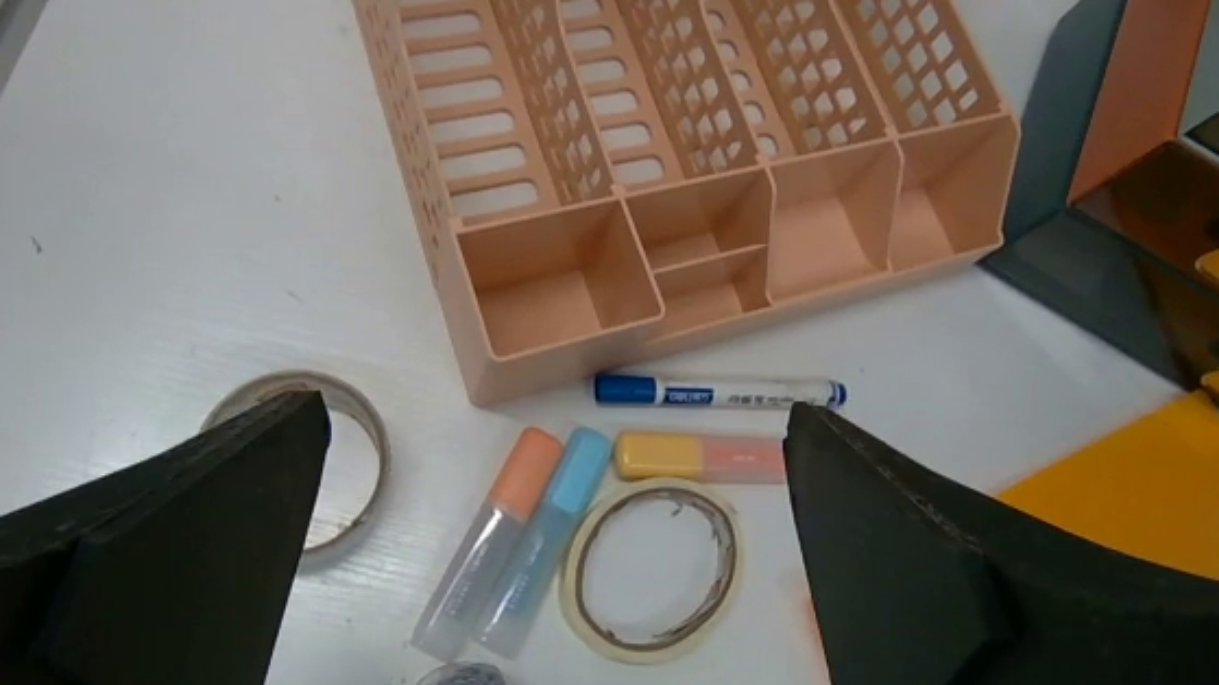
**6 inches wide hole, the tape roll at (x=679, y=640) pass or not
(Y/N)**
Y.

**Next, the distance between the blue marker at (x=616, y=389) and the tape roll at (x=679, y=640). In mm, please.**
128

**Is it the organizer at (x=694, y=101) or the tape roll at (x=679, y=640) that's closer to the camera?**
tape roll

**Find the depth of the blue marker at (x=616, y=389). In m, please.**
0.450

